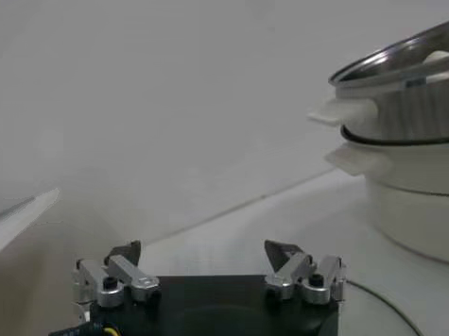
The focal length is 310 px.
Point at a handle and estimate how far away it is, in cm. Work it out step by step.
Pixel: (340, 112)
Endpoints: (311, 112), (377, 112)
Size in pixels = 377 - 311 = 66 px
True size ~ 7.3 cm
Distance = focal length * true size / size in pixels = 310 * 7.3 / 66 = 34.3 cm
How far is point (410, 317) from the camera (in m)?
0.290
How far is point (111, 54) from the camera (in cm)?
62.0
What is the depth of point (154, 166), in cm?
67.8
